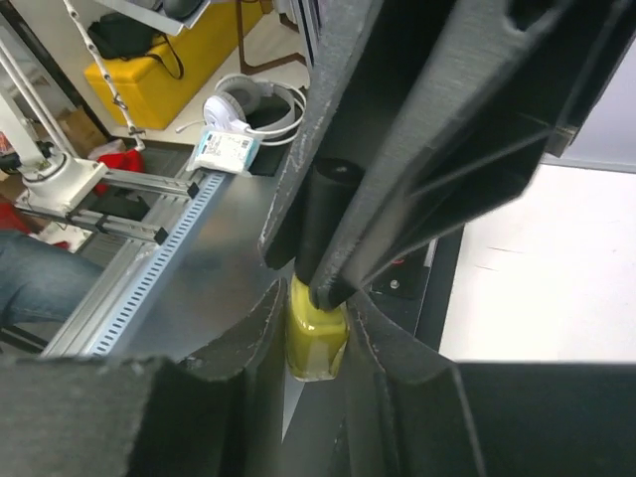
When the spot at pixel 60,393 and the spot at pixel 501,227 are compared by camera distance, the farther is the spot at pixel 501,227.
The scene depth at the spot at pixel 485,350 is fifty-three centimetres.
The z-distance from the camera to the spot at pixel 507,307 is fifty-six centimetres.
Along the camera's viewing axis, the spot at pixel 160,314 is sixty-six centimetres out.
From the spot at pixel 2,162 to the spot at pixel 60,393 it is ninety-six centimetres.
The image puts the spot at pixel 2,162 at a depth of seventy-six centimetres.
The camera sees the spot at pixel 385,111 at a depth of ten centimetres.
